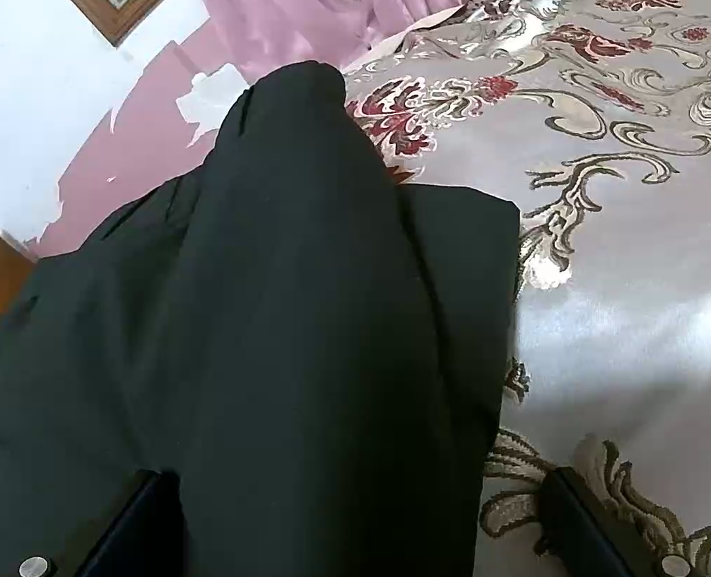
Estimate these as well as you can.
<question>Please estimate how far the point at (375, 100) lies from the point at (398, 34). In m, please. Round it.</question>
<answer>0.66m.</answer>
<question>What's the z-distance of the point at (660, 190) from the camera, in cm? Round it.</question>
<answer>13cm.</answer>
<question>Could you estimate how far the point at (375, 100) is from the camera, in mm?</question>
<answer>280mm.</answer>
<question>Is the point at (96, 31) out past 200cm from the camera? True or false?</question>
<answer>False.</answer>
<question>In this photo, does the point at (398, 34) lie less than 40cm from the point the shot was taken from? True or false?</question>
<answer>False.</answer>
